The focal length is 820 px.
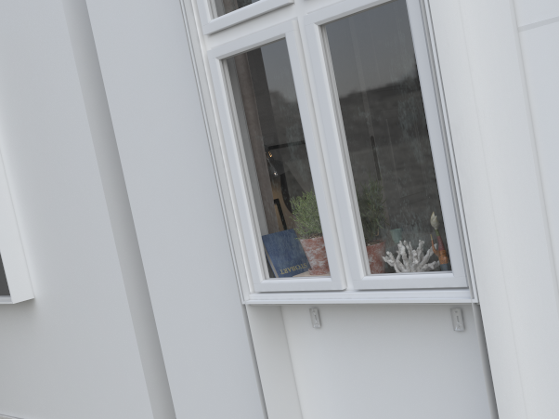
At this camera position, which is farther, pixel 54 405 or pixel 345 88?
pixel 54 405

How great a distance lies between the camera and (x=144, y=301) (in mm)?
4178

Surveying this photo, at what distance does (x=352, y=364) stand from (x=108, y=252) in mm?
1623

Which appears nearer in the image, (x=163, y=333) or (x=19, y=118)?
(x=163, y=333)

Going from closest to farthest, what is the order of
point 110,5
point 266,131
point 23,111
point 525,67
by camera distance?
point 525,67 < point 266,131 < point 110,5 < point 23,111

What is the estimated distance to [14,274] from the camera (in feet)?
15.7

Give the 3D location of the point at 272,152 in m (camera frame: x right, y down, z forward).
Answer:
(-0.02, -0.20, 2.99)

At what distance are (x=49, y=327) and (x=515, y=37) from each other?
11.1ft

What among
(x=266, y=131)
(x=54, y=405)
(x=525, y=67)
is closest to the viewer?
(x=525, y=67)

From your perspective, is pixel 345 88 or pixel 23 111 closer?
pixel 345 88

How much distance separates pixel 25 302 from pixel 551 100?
11.8 feet

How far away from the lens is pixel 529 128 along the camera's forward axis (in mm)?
2327

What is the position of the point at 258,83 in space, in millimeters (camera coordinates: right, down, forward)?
(-73, -449, 2973)

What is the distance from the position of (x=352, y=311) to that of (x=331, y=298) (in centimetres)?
18

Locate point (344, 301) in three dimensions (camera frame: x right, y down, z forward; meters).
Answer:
(0.22, 0.31, 2.77)

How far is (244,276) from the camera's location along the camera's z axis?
125 inches

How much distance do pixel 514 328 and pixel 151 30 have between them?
201 cm

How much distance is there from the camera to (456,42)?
7.85 feet

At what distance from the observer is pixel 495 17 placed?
2.34m

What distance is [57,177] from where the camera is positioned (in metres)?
4.39

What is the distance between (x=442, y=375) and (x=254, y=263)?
0.84 metres

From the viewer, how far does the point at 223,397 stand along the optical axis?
12.1 ft

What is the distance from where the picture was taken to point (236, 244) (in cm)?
316
